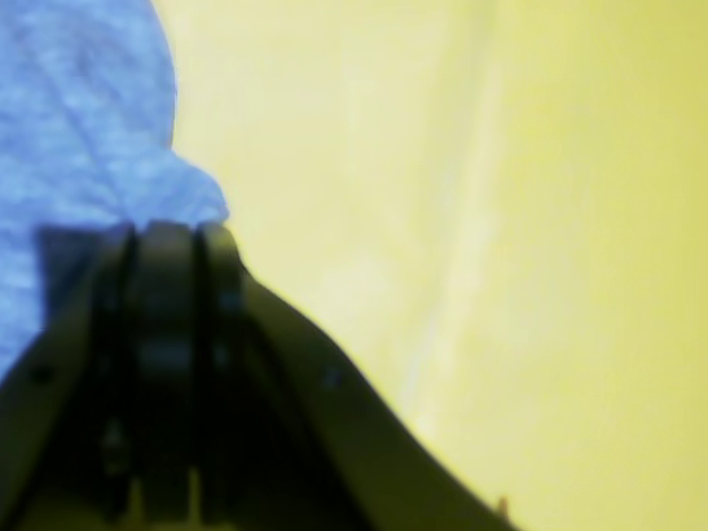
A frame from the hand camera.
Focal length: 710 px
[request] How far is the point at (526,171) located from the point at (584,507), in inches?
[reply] 4 inches.
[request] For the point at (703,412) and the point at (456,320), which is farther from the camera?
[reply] The point at (703,412).
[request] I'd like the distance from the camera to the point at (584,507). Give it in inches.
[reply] 8 inches.
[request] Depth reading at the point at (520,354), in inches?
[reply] 8 inches.
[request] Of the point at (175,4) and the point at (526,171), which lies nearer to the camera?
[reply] The point at (175,4).
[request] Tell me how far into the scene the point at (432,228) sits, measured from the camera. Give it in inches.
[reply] 8 inches.
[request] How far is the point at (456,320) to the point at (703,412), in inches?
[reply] 3 inches.
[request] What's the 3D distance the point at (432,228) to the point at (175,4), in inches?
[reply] 3 inches.
